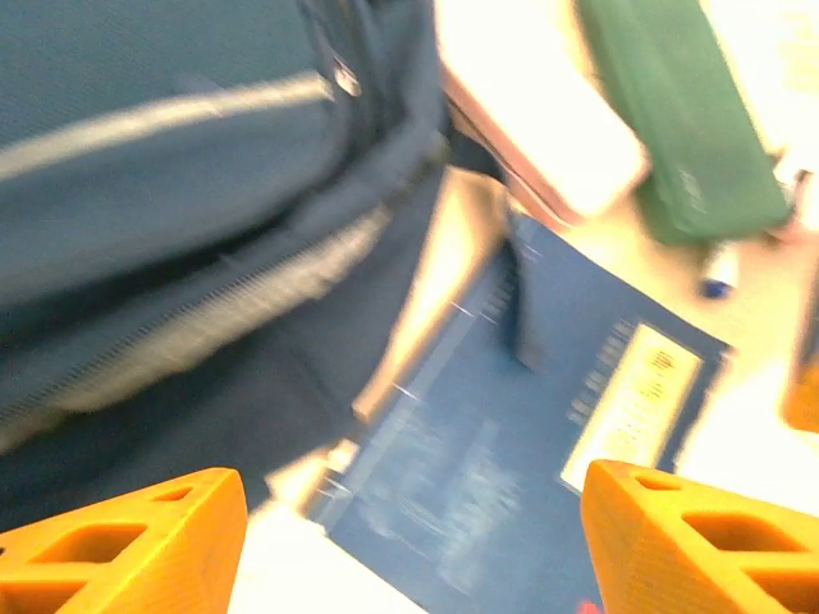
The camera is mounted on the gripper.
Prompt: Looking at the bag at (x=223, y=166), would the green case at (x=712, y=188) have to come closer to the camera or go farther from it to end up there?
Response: closer

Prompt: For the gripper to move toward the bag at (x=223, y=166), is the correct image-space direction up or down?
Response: up

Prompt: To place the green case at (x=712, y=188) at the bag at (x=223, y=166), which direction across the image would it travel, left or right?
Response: left

